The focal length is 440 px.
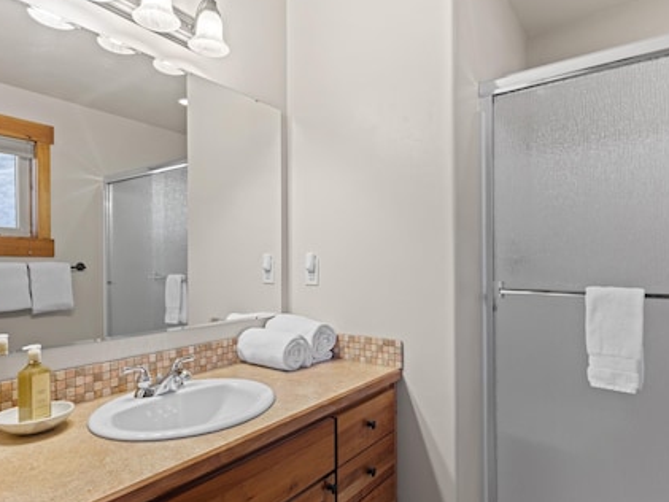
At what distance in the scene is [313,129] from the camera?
1.93m

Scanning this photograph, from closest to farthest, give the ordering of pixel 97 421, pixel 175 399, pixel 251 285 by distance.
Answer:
1. pixel 97 421
2. pixel 175 399
3. pixel 251 285

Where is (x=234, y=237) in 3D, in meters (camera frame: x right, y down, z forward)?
(-0.43, -0.05, 1.83)

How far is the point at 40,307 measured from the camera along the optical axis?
1.18 metres

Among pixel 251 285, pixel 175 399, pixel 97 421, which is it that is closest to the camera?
pixel 97 421

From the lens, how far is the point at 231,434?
1.00m

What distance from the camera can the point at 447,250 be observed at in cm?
157

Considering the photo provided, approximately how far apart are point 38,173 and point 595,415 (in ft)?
6.45

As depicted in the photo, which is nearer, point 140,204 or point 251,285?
point 140,204

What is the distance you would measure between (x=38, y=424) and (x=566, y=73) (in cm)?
195

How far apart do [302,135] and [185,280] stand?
2.72ft

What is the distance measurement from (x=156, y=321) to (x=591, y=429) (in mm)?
1582

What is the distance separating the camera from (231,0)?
177 cm

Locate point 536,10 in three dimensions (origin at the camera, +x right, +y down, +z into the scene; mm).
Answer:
(1024, -1228, 2367)

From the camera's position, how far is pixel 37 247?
119 cm

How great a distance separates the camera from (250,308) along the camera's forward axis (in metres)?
1.86

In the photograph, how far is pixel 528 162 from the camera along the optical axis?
5.70 feet

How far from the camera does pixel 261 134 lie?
194 centimetres

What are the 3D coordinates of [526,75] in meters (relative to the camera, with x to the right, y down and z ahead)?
(0.71, -0.65, 1.71)

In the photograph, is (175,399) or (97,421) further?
(175,399)

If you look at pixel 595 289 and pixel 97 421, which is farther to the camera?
pixel 595 289

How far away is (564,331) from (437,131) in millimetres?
861

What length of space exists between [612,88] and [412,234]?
83 centimetres
